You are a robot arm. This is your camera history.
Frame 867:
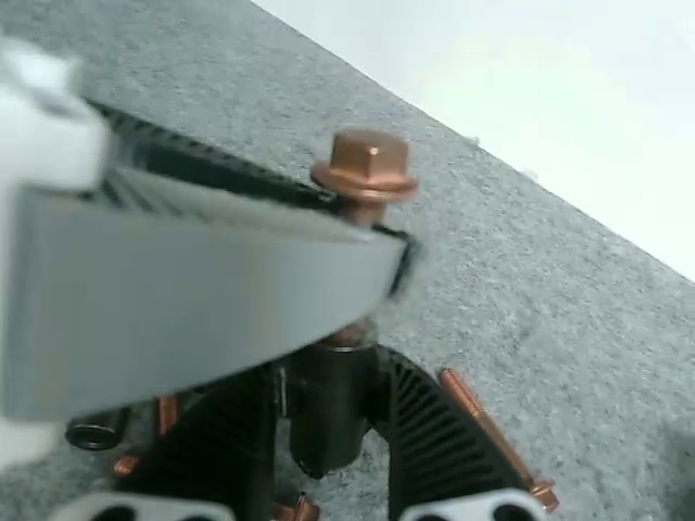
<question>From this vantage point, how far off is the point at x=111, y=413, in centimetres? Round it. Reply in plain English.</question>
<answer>The point at x=111, y=413 sits about 18 cm away.</answer>
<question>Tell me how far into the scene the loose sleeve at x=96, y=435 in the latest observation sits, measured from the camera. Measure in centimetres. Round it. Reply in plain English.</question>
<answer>That's 17 cm.</answer>
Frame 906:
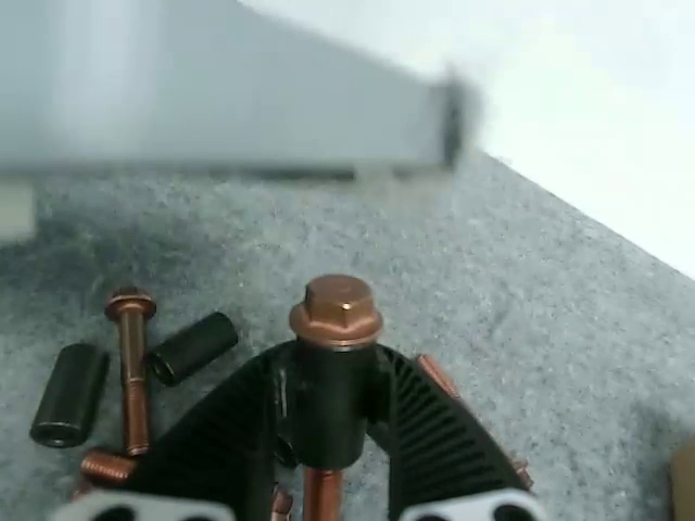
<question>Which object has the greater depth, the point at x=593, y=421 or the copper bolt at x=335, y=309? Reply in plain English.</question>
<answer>The point at x=593, y=421 is the farther one.</answer>
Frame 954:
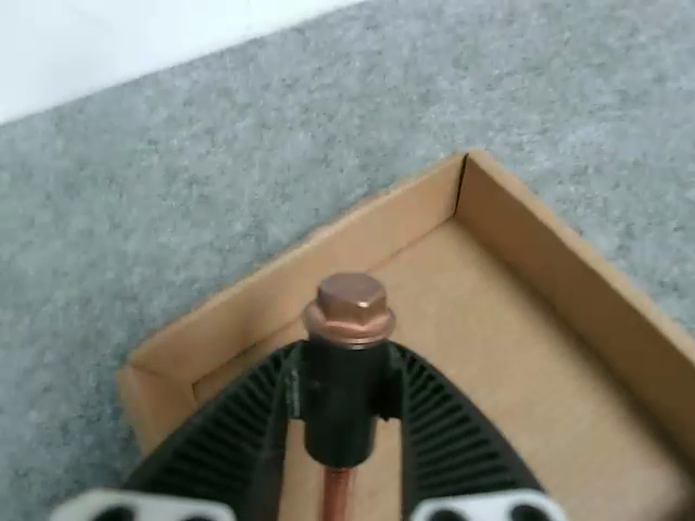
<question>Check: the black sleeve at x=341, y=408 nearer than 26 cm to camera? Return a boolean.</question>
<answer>true</answer>
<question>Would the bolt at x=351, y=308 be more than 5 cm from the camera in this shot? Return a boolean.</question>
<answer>true</answer>
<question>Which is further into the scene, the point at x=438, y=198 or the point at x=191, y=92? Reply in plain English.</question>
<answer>I'd go with the point at x=191, y=92.</answer>
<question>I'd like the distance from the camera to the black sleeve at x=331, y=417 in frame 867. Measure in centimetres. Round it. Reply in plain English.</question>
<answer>11 cm or so.</answer>
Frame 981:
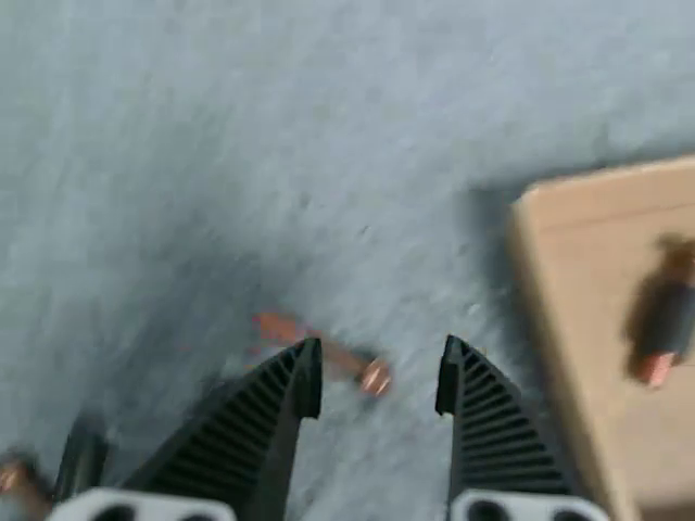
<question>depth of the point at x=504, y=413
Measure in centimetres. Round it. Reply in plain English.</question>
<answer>Its depth is about 10 cm.</answer>
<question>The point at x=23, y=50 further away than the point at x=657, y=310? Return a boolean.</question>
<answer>true</answer>
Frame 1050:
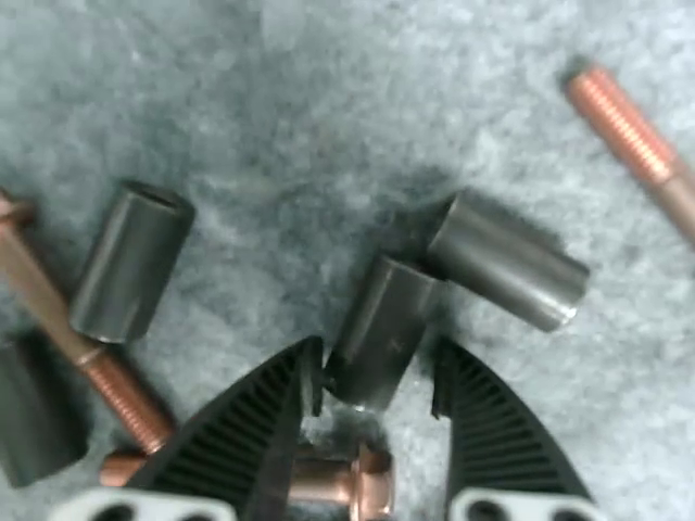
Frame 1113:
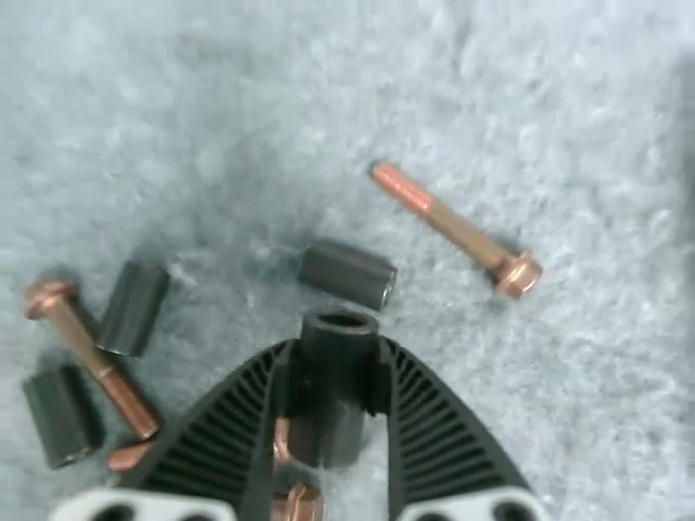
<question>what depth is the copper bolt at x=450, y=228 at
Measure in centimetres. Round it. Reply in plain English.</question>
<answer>18 cm.</answer>
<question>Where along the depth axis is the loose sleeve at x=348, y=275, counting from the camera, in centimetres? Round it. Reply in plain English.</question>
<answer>I'd say 18 cm.</answer>
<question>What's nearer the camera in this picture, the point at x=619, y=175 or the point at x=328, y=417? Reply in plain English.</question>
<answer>The point at x=328, y=417 is closest.</answer>
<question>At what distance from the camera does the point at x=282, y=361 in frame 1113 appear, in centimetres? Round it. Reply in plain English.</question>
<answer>The camera is 11 cm from the point at x=282, y=361 in frame 1113.</answer>
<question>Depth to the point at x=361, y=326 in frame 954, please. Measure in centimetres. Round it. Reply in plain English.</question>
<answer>Its depth is about 10 cm.</answer>
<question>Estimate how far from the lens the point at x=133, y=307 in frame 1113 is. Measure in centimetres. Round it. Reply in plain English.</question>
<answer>I'd estimate 18 cm.</answer>
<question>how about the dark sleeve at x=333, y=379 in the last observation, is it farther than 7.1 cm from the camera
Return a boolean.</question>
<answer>true</answer>
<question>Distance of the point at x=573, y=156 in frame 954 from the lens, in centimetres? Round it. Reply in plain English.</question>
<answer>I'd estimate 23 cm.</answer>
